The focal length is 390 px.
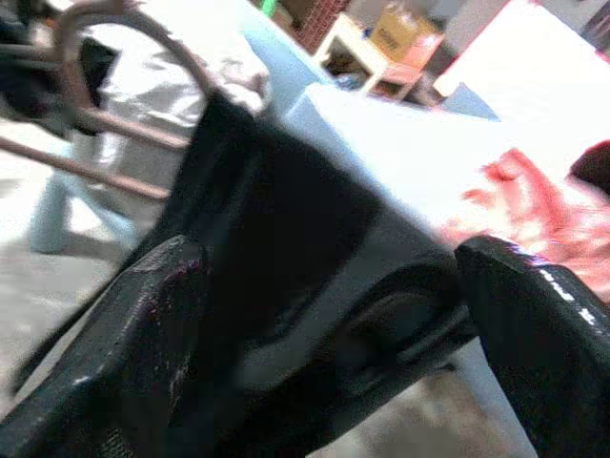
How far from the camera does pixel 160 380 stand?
7.1cm

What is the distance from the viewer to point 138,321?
0.206 feet

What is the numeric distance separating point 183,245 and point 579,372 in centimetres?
7.9

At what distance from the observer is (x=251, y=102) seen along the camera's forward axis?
591 millimetres

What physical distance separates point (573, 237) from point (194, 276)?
1.347ft

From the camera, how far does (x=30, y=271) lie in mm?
859

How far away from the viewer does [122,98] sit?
0.460m

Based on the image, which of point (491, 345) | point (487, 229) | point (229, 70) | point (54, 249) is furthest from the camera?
point (54, 249)

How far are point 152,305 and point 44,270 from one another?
98.9 centimetres

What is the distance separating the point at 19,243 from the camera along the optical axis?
88.1 centimetres

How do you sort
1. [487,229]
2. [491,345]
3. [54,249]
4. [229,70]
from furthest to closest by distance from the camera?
[54,249], [229,70], [487,229], [491,345]

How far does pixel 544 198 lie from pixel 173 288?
0.454 m

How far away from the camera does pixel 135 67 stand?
1.508 feet

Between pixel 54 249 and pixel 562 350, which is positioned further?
pixel 54 249

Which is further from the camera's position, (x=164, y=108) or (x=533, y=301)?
(x=164, y=108)

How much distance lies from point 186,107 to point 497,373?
0.498m

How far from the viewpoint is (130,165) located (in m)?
0.521

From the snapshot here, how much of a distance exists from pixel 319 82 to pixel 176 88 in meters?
0.321

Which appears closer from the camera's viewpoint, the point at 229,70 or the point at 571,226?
the point at 571,226

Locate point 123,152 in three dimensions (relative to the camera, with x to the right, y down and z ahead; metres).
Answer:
(-0.238, -0.096, 0.505)

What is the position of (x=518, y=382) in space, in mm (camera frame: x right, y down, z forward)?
(43, 32, 78)

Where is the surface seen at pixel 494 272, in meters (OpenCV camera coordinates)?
(0.042, 0.010, 0.085)

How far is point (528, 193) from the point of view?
0.431 meters
